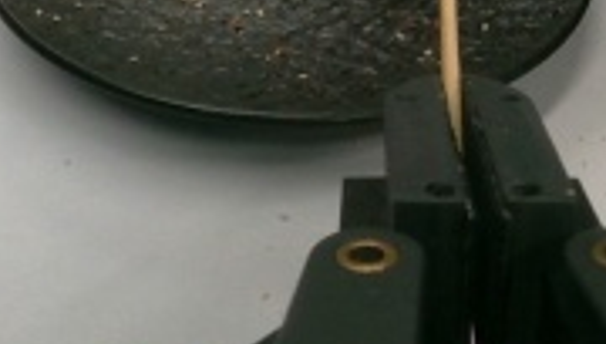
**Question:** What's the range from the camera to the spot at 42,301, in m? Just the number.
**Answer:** 0.176

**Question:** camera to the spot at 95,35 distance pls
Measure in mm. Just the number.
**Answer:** 211

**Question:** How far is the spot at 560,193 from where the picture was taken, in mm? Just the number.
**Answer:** 75

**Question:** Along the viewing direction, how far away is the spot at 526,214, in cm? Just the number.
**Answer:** 7.4

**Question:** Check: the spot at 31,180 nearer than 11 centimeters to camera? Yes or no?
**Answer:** No

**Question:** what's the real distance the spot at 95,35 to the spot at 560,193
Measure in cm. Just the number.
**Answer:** 16.5

